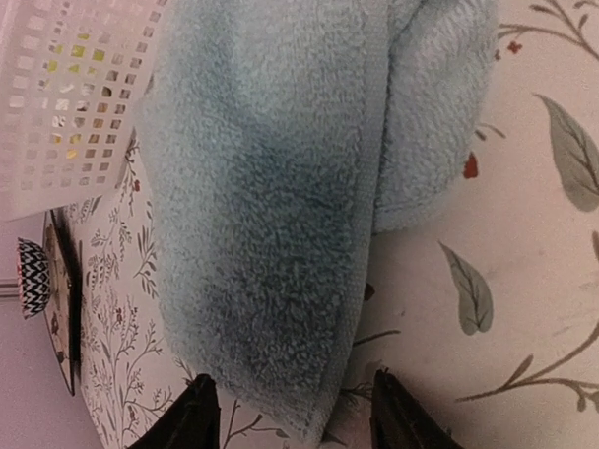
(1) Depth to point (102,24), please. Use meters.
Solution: 0.141
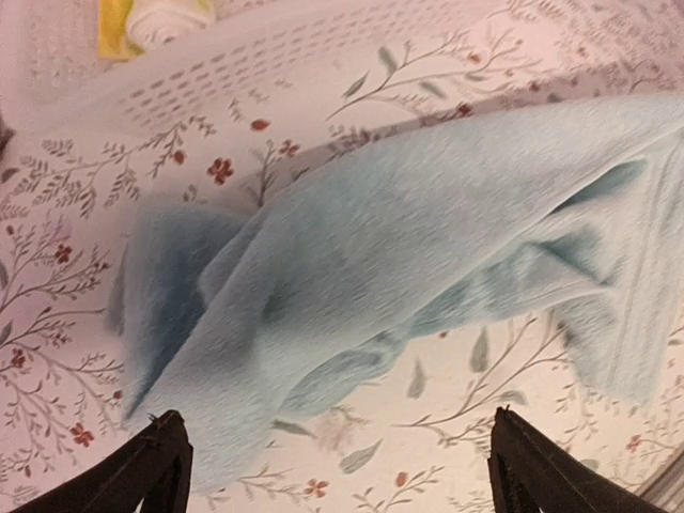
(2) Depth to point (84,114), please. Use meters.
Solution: 0.217
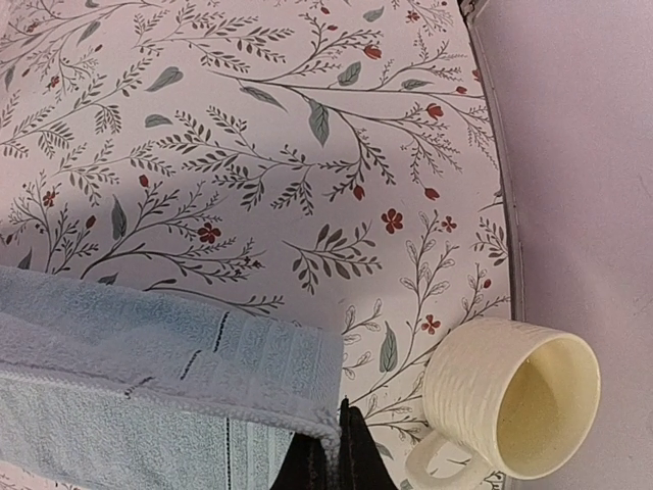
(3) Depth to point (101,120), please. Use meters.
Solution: 0.222
